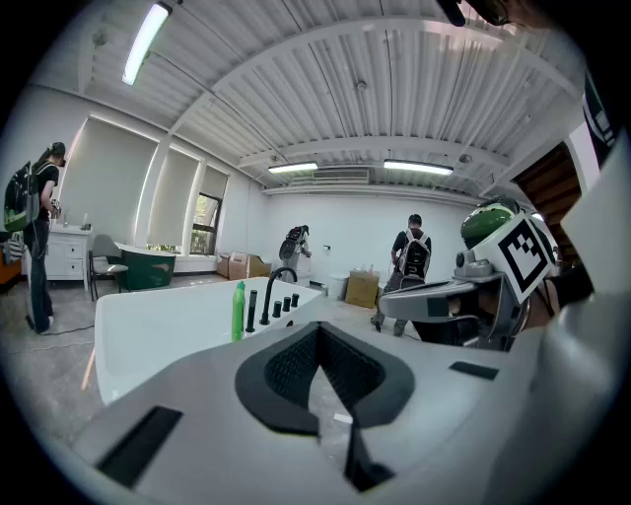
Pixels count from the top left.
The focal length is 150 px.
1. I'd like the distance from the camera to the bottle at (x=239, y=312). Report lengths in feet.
1.6 ft
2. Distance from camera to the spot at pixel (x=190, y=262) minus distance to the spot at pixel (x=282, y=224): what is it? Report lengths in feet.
-5.4 ft
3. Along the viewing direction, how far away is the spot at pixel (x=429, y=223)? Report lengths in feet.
9.7 ft
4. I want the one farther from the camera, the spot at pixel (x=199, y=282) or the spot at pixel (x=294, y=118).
The spot at pixel (x=199, y=282)
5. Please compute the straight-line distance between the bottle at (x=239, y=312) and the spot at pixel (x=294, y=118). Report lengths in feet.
8.4 ft
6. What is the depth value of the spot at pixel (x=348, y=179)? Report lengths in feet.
9.9 ft
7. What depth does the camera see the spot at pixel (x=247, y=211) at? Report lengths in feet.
12.8 ft
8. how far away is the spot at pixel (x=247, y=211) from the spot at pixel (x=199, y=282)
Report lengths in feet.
7.5 ft
